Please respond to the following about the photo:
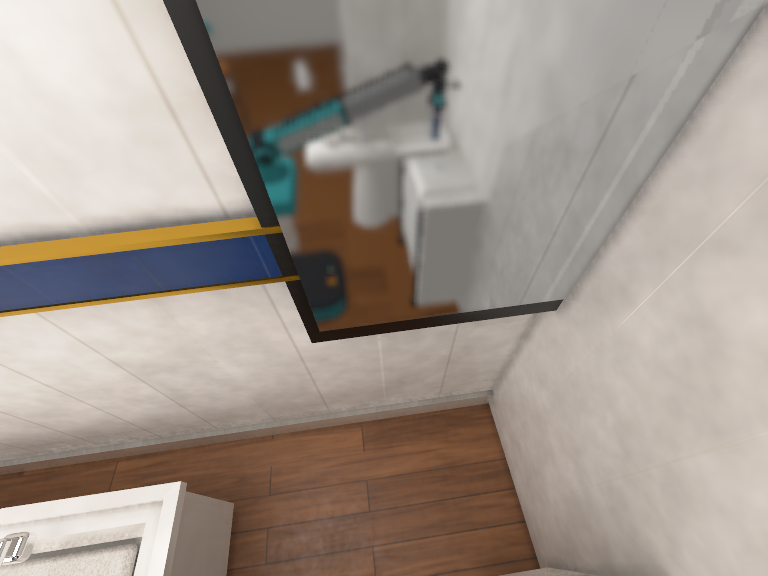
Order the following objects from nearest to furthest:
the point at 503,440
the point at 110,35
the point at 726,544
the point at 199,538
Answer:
the point at 110,35, the point at 726,544, the point at 199,538, the point at 503,440

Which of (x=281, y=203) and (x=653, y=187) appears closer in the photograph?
(x=281, y=203)

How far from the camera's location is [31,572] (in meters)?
1.434

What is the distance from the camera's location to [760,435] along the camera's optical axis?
1.912 ft

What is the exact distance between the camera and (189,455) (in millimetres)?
1923

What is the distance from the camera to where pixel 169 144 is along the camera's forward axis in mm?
619

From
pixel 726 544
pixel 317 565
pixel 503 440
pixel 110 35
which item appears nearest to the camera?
pixel 110 35

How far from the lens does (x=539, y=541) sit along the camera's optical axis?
155.6 cm

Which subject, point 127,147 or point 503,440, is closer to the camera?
point 127,147

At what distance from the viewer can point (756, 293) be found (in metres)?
0.562

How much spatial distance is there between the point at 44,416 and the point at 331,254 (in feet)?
5.156

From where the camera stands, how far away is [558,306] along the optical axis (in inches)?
45.27

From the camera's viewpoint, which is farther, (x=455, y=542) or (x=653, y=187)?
(x=455, y=542)

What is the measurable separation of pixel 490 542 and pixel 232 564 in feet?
3.993

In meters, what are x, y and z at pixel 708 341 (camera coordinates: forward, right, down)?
(0.652, 0.608, 0.100)

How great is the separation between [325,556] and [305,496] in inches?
10.83

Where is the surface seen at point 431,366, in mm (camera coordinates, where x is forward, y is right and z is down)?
(1566, 213, 353)

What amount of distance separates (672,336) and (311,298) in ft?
2.696

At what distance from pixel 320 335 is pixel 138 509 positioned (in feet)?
3.090

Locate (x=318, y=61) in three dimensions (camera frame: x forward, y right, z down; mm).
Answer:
(484, -91, -315)

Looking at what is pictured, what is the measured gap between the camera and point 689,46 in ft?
1.751

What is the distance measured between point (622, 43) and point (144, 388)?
5.649ft

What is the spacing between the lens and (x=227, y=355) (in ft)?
4.084
